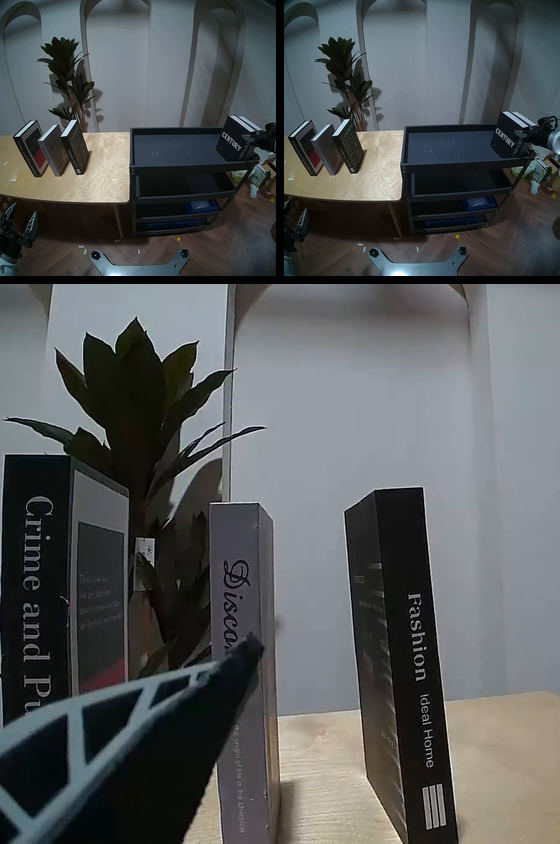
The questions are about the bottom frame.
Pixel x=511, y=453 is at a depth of 172.7 centimeters.
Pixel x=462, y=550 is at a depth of 190.5 centimeters.
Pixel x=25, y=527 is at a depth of 39.3 centimeters.
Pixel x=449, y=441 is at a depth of 191.7 centimeters.
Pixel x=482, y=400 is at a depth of 183.6 centimeters.
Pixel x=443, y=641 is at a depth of 190.0 centimeters.
